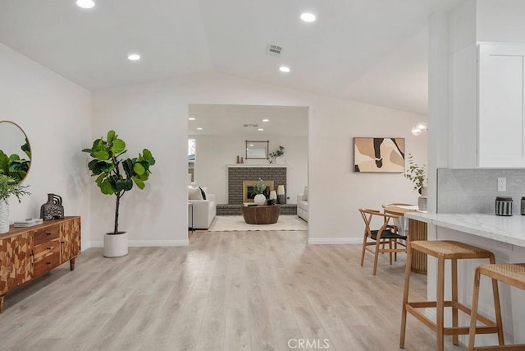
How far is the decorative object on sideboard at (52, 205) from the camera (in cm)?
386.9
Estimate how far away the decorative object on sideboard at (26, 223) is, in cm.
334.6
